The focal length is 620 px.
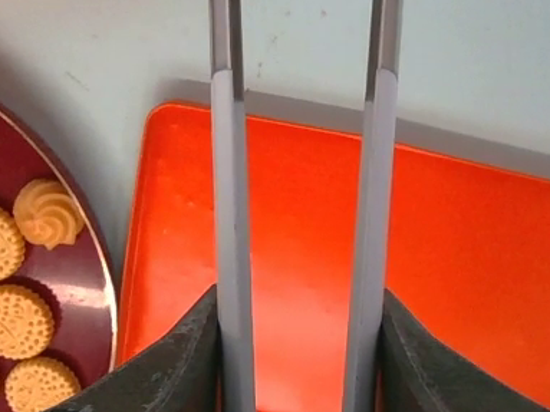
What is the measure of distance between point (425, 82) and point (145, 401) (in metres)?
0.284

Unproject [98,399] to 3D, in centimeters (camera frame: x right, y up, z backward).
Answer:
(-2.3, -2.5, -8.0)

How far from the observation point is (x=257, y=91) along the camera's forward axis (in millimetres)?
342

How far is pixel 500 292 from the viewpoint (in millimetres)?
359

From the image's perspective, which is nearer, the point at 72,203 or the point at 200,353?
the point at 200,353

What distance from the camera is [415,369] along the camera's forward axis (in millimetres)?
90

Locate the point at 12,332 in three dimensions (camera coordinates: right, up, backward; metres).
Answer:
(-0.161, -0.078, -0.385)

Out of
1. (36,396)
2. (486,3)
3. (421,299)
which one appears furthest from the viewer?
(36,396)

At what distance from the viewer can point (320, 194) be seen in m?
0.353

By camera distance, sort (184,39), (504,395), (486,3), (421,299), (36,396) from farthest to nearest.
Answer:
1. (36,396)
2. (421,299)
3. (184,39)
4. (486,3)
5. (504,395)

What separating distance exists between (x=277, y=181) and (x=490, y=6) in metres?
0.146

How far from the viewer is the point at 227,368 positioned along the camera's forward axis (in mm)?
92

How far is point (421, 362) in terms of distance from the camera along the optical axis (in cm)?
9.3

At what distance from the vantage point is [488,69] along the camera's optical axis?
32.5cm

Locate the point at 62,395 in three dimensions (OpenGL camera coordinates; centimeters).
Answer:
(-13.4, -12.1, -39.6)

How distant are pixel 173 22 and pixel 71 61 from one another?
2.42 inches

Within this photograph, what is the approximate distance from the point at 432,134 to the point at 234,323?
25.3 cm

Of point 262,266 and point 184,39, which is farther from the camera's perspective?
point 262,266

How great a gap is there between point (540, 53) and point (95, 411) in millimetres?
311

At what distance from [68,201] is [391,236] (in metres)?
0.185

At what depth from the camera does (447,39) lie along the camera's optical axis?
323mm

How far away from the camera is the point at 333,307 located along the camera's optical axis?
1.223 feet

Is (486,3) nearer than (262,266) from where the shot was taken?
Yes
